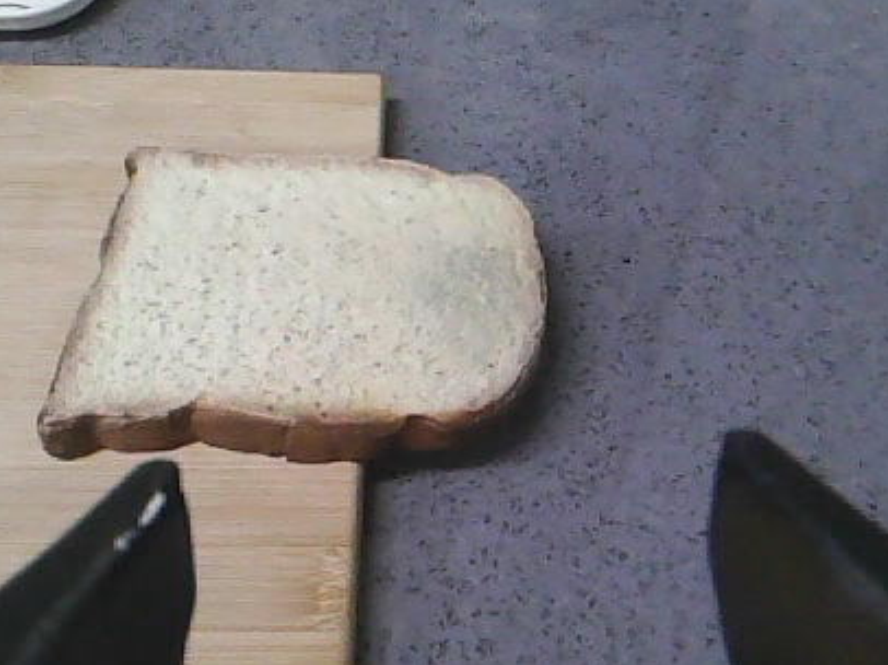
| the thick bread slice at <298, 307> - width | 13 centimetres |
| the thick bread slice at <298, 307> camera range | 32 centimetres |
